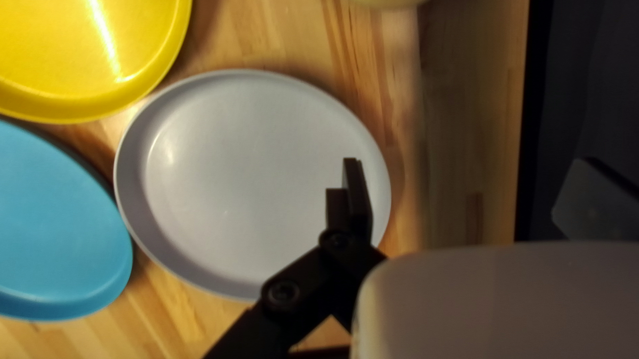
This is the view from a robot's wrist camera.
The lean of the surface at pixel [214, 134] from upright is 89°.
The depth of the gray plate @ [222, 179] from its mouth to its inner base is 19 millimeters.
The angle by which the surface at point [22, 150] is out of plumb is 89°.
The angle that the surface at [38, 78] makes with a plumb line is 89°.
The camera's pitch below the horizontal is 62°.
